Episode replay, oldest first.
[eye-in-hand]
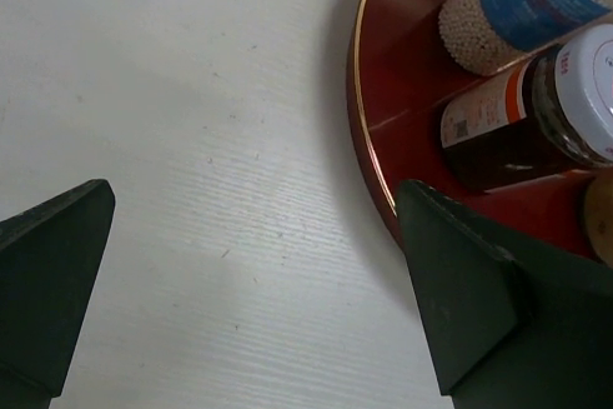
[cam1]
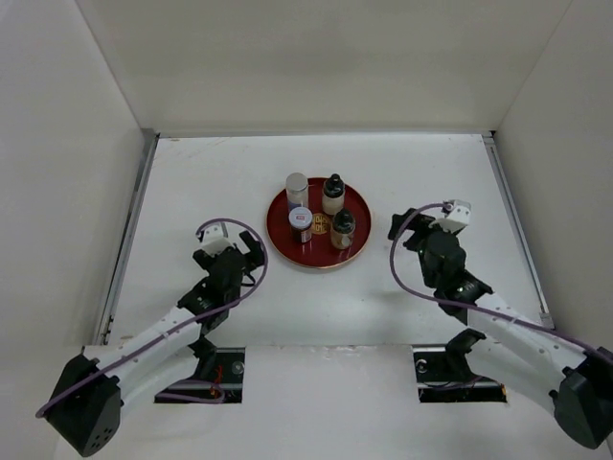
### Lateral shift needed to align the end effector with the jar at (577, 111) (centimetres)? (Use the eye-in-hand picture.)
right by 13.3cm

